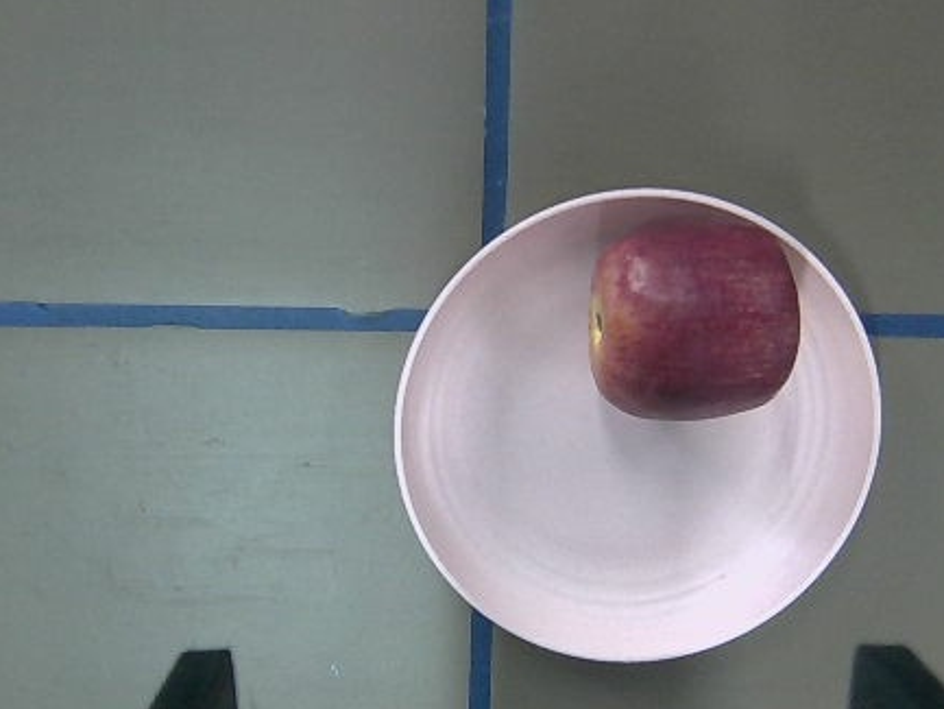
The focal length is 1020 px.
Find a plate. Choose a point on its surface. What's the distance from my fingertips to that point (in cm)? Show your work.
Where the fingertips would meet: pixel (540, 677), depth ≈ 15.9 cm
Plate: pixel (581, 546), depth ≈ 44.3 cm
Ahead = object depth - fingertip depth = 44.3 - 15.9 = 28.4 cm
Right of the fingertips ≈ 3.8 cm
Down from the fingertips ≈ 1.2 cm
Total distance = √(ahead² + right² + down²) = √(28.4² + 3.8² + 1.2²) = 28.7 cm
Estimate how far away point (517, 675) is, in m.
0.466
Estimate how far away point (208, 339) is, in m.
0.430
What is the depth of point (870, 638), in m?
0.462
